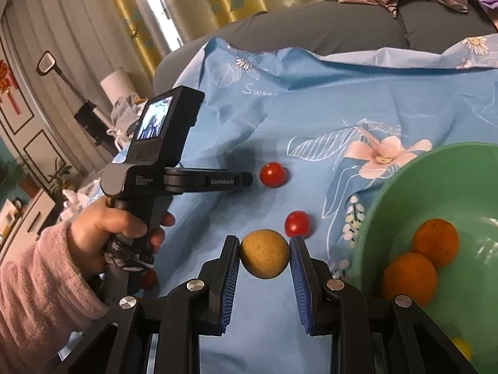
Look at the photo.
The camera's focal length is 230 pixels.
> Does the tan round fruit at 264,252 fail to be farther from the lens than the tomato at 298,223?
Yes.
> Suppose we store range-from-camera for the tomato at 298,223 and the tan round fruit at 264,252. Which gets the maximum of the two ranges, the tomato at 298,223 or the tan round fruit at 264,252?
The tomato.
